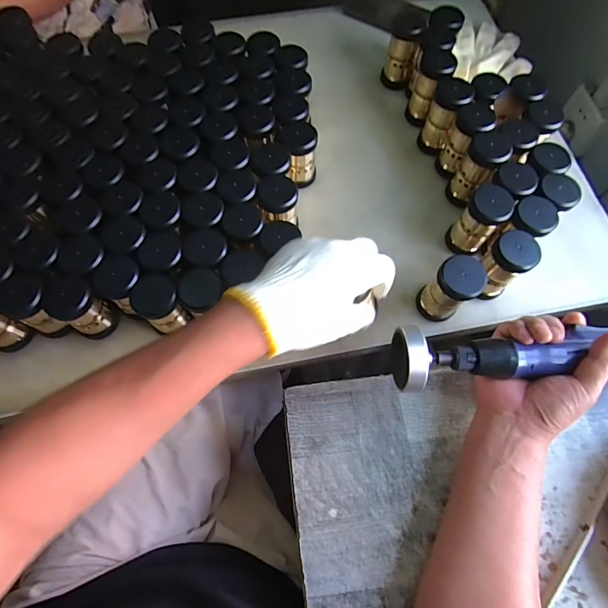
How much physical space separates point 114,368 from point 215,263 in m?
0.146

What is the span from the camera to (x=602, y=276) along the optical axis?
1.565 feet

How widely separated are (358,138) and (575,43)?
1.380 ft

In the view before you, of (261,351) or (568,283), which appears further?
(568,283)

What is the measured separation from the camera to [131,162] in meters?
0.444

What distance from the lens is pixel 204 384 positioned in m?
0.283

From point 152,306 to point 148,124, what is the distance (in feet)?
0.784

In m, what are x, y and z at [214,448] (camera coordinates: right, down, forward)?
(-0.112, 0.181, 0.483)

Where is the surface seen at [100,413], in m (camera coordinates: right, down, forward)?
(-0.140, 0.075, 0.265)

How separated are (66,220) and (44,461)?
263mm

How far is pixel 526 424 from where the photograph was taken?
0.343 metres

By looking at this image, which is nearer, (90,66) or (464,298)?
(464,298)

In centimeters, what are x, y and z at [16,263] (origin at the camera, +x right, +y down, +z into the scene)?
(-29.3, -4.1, 39.2)

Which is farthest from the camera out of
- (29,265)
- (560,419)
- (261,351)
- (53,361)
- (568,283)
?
(568,283)

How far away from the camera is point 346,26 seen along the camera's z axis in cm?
64.9

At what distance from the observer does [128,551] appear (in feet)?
1.360

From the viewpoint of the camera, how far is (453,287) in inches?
14.83

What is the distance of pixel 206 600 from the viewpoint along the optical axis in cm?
32.1

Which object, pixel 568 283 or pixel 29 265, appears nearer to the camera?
pixel 29 265

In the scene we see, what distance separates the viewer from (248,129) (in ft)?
1.533

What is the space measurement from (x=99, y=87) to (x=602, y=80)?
2.469 feet

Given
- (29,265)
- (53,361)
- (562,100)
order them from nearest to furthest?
1. (29,265)
2. (53,361)
3. (562,100)

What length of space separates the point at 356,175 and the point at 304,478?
388mm
